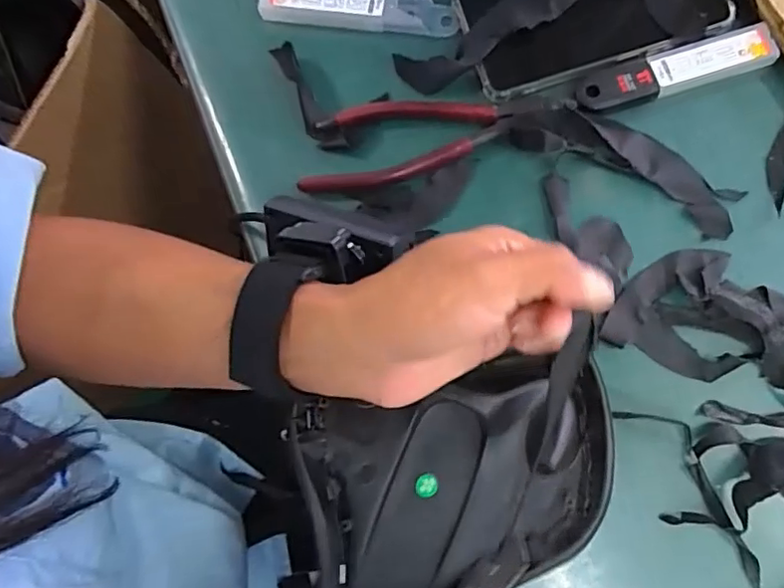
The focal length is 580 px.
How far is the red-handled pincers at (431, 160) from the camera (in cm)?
35.4
